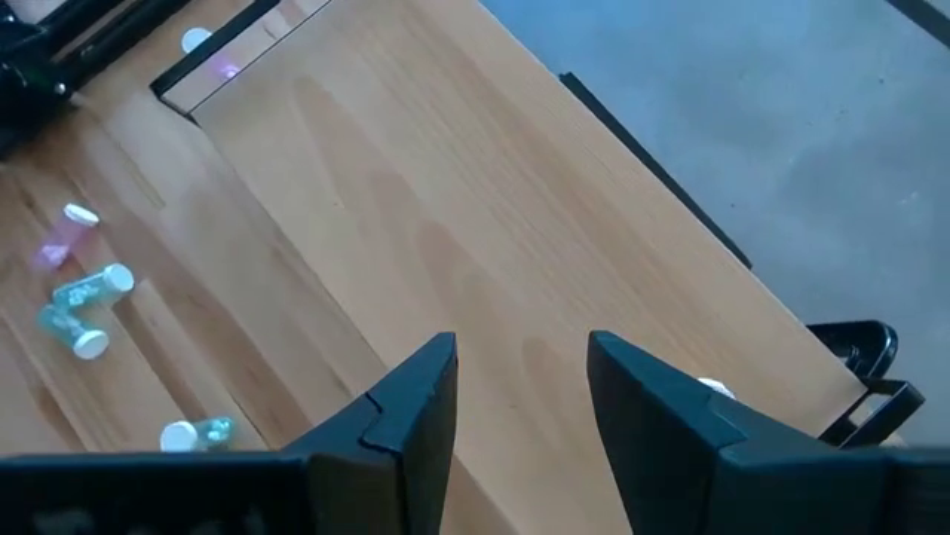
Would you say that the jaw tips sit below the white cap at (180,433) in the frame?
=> No.
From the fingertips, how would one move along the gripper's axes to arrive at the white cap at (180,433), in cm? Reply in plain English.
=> Head 24.7cm left, 19.5cm down and 20.6cm forward.
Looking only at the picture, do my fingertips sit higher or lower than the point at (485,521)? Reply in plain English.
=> In the picture, the fingertips appear higher than the point at (485,521).
